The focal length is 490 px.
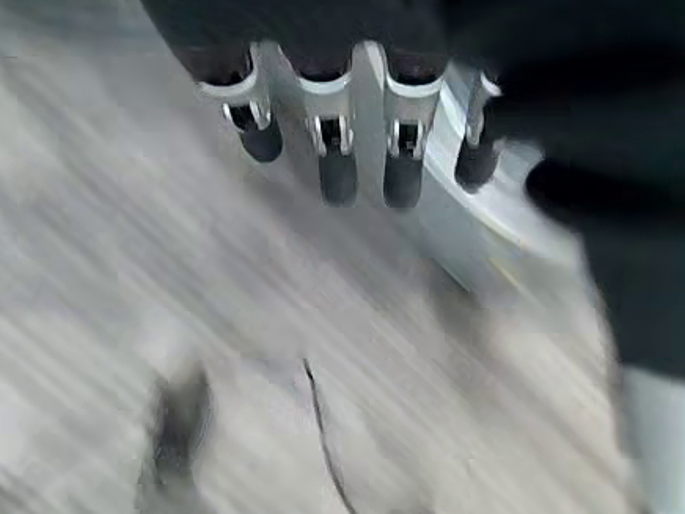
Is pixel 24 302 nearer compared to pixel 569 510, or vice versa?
pixel 24 302

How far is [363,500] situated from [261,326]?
325 mm

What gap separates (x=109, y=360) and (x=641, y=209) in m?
0.736

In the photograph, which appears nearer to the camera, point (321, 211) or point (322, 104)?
point (322, 104)

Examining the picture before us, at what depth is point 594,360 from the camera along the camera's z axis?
913mm

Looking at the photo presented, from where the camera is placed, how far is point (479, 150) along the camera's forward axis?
15.0 centimetres

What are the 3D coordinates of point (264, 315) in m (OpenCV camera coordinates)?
(-0.116, 0.088, 0.751)

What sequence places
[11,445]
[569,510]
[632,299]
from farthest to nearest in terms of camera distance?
1. [569,510]
2. [11,445]
3. [632,299]

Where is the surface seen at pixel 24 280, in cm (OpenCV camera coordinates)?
(-41.1, 3.1, 67.5)

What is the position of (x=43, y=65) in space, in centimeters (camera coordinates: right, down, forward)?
(-39.1, -25.2, 68.2)

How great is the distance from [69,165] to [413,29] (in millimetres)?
729

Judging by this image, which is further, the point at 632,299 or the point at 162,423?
the point at 162,423

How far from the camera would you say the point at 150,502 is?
0.701 meters

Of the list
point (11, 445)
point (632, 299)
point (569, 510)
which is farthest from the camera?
point (569, 510)

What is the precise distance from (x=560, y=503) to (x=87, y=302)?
0.863 meters

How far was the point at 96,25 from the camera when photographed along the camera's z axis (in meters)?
0.698

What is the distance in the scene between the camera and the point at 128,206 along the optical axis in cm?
70.8

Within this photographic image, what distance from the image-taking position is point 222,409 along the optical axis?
0.732 meters

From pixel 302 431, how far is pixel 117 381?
27.2cm

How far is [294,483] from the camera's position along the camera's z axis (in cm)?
75.3

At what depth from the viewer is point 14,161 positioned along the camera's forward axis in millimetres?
674

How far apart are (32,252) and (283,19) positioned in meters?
0.723

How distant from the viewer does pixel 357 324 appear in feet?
2.583
